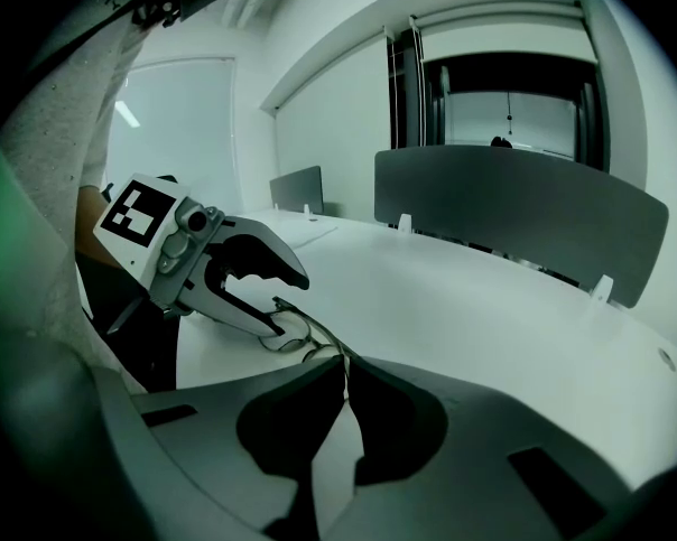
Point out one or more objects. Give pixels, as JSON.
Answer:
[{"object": "glasses", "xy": [300, 341]}]

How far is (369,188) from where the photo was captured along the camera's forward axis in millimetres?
855

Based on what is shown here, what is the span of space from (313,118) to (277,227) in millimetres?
925

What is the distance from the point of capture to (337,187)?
1029 mm

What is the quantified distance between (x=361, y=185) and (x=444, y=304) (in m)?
0.855

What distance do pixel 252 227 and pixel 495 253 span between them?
547 mm

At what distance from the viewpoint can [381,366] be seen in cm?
8.5

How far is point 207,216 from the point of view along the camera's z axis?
0.137 metres

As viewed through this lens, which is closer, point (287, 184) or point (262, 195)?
point (287, 184)

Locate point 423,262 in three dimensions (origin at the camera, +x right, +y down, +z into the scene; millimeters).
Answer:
(179, -17, 334)

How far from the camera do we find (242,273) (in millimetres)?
203

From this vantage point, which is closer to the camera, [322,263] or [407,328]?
[407,328]

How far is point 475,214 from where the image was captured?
0.343m

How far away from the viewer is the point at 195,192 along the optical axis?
1210 millimetres

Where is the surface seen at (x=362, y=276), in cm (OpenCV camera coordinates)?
(4.3, 1.0, 30.1)

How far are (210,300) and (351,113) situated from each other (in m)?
1.094

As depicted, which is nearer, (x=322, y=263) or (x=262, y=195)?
(x=322, y=263)

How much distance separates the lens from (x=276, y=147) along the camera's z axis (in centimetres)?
144.4
